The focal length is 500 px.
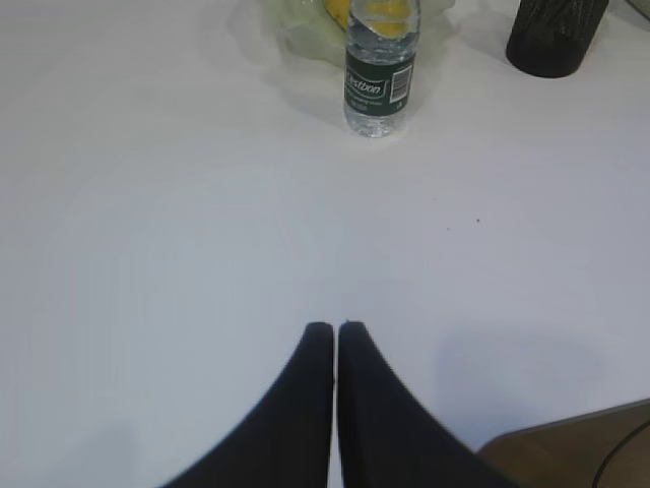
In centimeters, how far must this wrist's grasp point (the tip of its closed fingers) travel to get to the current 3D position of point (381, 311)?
25.2

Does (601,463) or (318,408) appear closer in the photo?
(318,408)

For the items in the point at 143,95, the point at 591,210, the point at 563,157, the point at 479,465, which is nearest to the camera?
the point at 479,465

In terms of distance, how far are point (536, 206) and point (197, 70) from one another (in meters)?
0.370

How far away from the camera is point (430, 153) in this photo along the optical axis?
1.528 feet

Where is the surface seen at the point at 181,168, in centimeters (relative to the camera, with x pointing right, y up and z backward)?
(-13.2, 5.4, -45.6)

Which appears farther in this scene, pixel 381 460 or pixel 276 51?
pixel 276 51

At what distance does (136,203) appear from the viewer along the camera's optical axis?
0.431 metres

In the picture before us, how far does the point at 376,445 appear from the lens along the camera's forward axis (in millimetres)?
71

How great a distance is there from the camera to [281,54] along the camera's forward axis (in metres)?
0.559

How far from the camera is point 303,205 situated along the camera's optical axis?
42.8 centimetres

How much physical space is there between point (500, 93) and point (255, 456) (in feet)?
1.689

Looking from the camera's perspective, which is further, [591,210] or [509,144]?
[509,144]

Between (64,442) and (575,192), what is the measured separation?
431mm

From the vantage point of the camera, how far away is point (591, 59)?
547 millimetres

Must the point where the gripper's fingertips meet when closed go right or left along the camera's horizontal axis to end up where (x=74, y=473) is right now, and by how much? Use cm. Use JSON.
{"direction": "left", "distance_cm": 15.4}

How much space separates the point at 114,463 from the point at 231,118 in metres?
0.316

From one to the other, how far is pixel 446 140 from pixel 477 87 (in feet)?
0.289

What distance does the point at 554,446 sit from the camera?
1.015ft

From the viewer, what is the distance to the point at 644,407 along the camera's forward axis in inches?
12.69

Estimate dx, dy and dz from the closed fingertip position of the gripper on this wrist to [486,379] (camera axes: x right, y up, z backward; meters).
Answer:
(0.106, -0.071, -0.218)

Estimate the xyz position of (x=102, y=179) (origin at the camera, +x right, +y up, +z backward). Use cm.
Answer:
(-19.9, 4.3, -44.8)

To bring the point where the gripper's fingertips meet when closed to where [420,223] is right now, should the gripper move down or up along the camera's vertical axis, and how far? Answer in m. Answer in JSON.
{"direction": "up", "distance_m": 0.035}

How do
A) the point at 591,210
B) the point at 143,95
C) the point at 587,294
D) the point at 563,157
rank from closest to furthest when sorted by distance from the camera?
the point at 587,294, the point at 591,210, the point at 563,157, the point at 143,95

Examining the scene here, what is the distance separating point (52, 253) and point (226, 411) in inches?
7.74

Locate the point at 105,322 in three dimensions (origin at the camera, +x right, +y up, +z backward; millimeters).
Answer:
(-160, -69, -364)

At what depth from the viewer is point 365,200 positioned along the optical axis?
1.417ft
